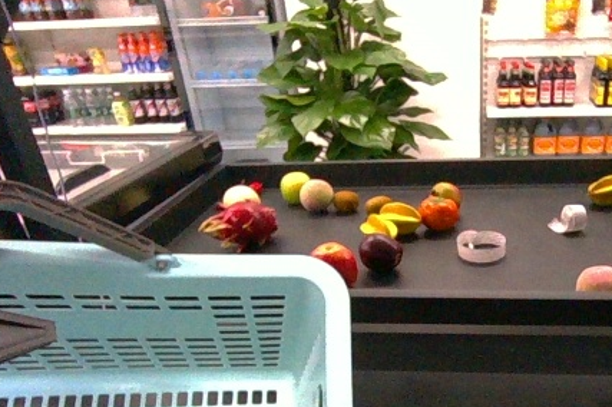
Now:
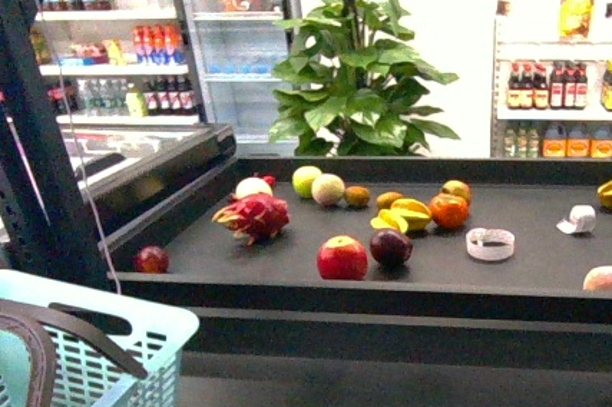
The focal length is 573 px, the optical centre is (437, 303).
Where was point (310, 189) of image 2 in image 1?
[298, 195]
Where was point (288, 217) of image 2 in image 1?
[277, 224]
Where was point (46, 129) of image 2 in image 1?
[22, 141]
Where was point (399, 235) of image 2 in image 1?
[388, 240]
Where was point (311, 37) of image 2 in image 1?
[297, 41]
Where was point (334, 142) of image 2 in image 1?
[323, 146]
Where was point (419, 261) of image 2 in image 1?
[409, 266]
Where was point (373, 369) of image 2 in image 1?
[365, 378]
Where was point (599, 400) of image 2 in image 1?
[596, 403]
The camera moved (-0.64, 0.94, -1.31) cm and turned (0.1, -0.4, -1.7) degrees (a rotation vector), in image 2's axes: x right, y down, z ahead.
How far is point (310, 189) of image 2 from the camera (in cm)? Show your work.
Same point in image 1: (298, 195)
Lens distortion: small
Corrected for the turn = (298, 195) rotated by (-0.1, 0.4, 1.7) degrees = (306, 192)
Parallax in x = 306 − 310 = -4 px, too small to triangulate
Depth by eye ≈ 140.0 cm
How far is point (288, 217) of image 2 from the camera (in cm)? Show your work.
Same point in image 1: (277, 224)
Lens distortion: small
Corrected for the turn = (277, 224) rotated by (-0.1, 0.4, 1.7) degrees = (284, 221)
Parallax in x = 284 − 288 = -4 px, too small to triangulate
Depth by eye ≈ 124.7 cm
